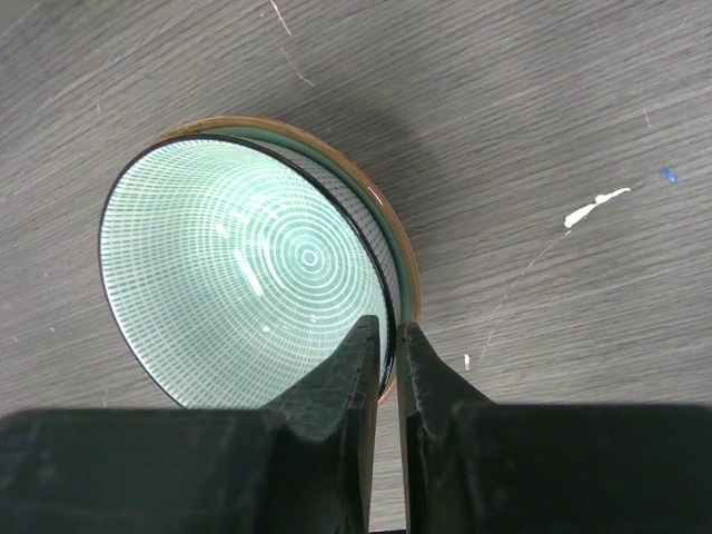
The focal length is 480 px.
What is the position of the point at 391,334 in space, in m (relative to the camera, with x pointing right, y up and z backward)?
(0.011, -0.020, -0.145)

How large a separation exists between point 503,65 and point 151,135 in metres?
0.165

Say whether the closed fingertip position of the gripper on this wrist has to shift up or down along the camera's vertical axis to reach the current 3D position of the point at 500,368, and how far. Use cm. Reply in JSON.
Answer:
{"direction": "down", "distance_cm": 2.7}

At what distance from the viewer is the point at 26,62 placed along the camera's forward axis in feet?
0.813

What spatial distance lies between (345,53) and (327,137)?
34 mm

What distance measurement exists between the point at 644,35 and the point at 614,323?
0.111 meters

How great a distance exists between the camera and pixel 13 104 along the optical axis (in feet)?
0.848

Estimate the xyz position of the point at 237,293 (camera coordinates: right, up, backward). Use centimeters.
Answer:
(-4.9, -1.1, -20.5)

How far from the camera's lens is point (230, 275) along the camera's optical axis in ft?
0.666

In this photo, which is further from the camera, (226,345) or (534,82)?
(226,345)

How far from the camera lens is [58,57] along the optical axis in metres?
0.241

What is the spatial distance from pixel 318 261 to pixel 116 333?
161 mm

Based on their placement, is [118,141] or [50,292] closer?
[118,141]

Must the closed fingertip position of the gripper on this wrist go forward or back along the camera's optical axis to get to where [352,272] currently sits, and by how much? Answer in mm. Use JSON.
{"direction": "forward", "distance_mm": 39}

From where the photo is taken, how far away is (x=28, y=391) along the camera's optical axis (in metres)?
0.334

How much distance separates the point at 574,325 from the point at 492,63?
113 millimetres

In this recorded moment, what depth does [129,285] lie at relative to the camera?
185mm

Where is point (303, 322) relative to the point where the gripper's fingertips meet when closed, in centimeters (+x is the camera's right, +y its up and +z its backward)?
(-3.1, -0.3, -5.5)

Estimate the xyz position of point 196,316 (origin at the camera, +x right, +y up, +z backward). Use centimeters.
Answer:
(-6.3, -2.0, -19.8)

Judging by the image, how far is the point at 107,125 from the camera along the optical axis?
245 mm

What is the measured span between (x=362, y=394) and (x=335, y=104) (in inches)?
5.77

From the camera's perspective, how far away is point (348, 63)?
0.645 ft

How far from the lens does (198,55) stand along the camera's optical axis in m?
0.217

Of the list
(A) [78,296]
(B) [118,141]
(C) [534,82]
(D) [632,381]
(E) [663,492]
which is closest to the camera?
(E) [663,492]

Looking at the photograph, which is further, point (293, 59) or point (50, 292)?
point (50, 292)

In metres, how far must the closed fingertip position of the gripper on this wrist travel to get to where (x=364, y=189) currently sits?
0.044

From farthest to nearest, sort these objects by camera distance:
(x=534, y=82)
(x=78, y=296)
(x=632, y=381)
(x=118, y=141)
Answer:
(x=78, y=296) > (x=118, y=141) > (x=632, y=381) > (x=534, y=82)
